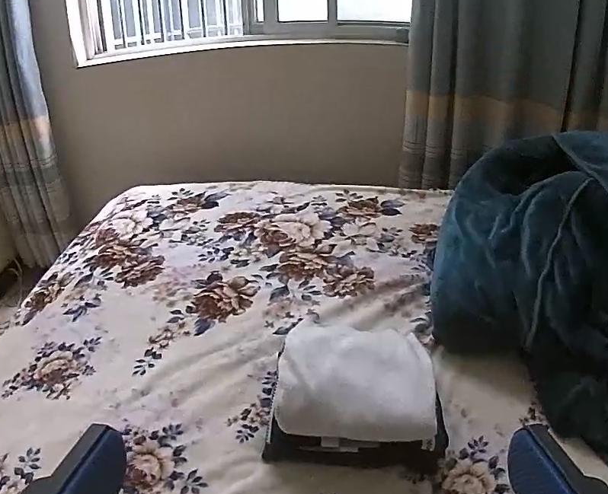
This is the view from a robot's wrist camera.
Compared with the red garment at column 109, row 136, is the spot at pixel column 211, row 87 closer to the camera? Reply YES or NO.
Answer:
not found
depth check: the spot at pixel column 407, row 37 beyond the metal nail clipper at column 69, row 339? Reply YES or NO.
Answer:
not in this picture
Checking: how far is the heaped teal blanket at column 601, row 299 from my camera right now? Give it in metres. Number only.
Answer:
0.755
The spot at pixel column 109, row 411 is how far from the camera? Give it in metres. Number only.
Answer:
0.740
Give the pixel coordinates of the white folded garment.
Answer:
column 359, row 379
